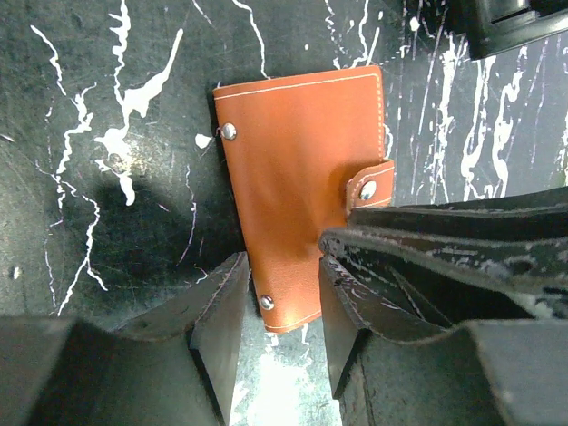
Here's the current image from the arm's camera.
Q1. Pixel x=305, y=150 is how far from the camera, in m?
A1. It's about 0.144 metres away.

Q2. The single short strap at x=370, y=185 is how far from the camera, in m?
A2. It's about 0.159 metres away.

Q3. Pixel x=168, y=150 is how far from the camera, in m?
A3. It's about 0.130 metres away.

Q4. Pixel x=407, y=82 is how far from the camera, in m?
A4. It's about 0.194 metres away.

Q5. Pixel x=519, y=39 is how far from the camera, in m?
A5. It's about 0.169 metres away.

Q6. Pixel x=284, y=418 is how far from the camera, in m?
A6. It's about 0.184 metres away.

